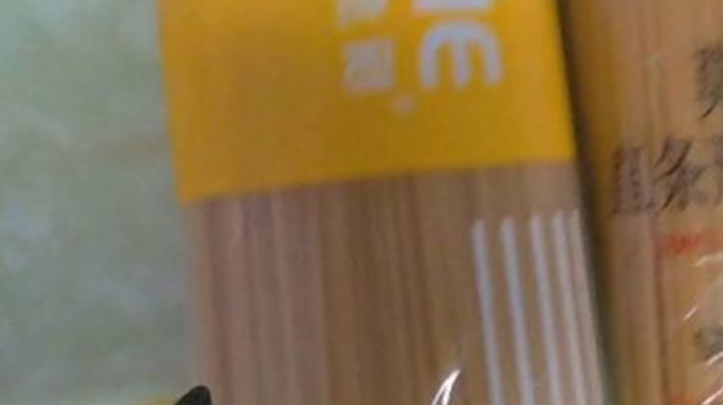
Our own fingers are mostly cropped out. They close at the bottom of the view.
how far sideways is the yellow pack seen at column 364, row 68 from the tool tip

left: 0.7 inches

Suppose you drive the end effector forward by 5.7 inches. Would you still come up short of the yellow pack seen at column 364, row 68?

no

